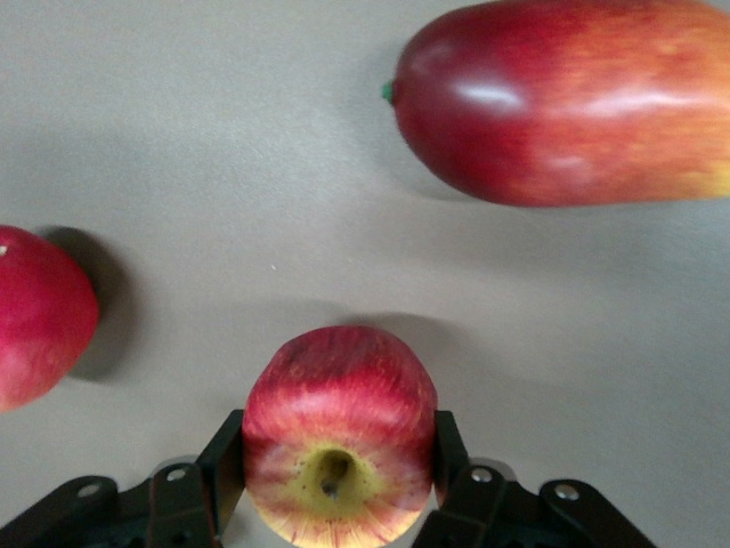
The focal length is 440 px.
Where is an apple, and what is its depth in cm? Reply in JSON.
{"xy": [340, 422], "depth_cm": 12.8}
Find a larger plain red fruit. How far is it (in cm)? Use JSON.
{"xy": [530, 102], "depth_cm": 12.3}
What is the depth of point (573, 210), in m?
0.178
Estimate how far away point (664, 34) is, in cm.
11.8
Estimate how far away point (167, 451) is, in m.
0.233
